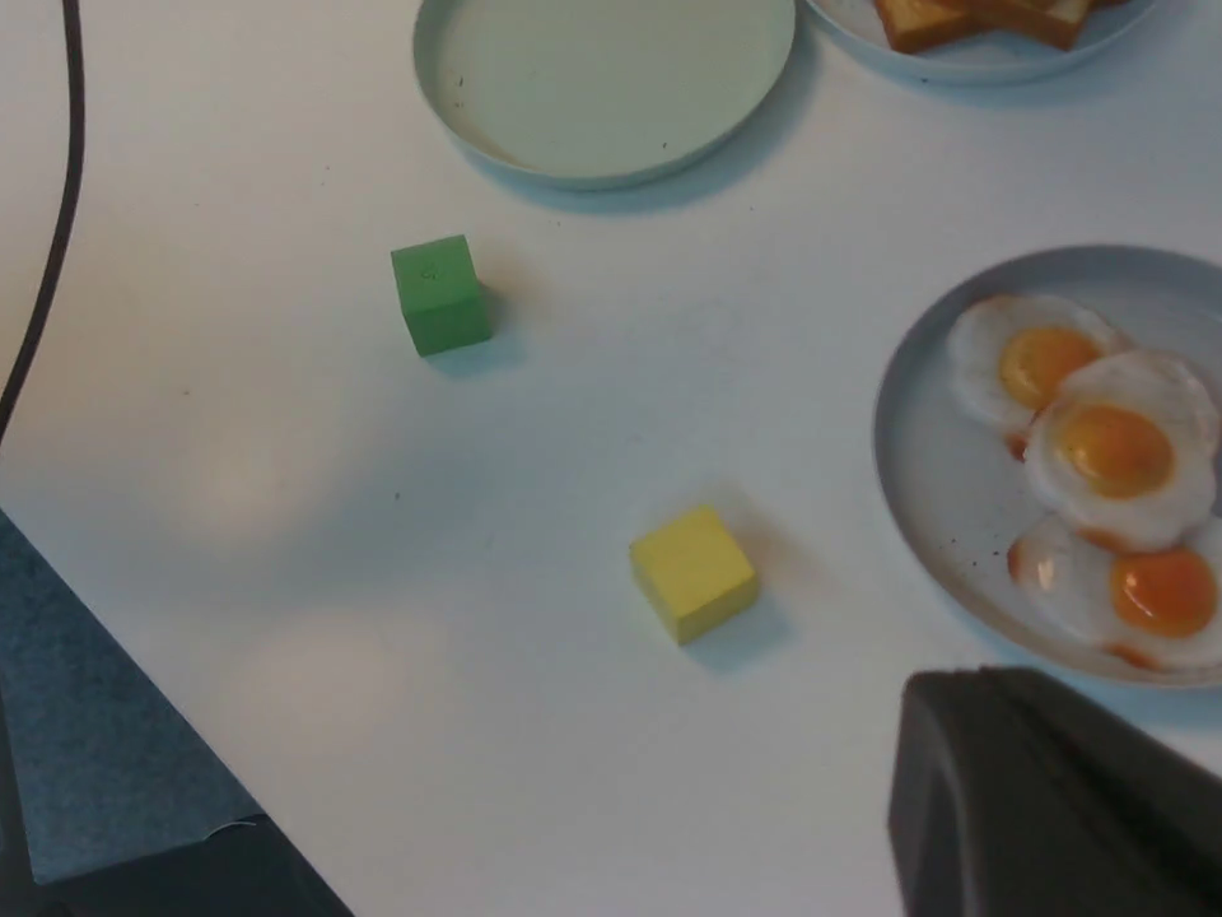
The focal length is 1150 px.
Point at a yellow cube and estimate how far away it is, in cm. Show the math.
Location: (695, 571)
Edge pixels: (663, 524), (724, 621)
Size in pixels = sqrt((724 - 663)^2 + (621 - 524)^2) = 115 px
Physical size ≈ 4.4 cm
Depth = focal length * physical size / size in pixels = 1150 * 4.4 / 115 = 44.0 cm
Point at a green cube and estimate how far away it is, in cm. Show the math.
Location: (441, 292)
Edge pixels: (428, 242), (455, 349)
Size in pixels = sqrt((455 - 428)^2 + (349 - 242)^2) = 110 px
Physical size ≈ 4.8 cm
Depth = focal length * physical size / size in pixels = 1150 * 4.8 / 110 = 50.2 cm
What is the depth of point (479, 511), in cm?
48.6
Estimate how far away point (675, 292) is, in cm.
51.9
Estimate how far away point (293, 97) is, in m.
0.600
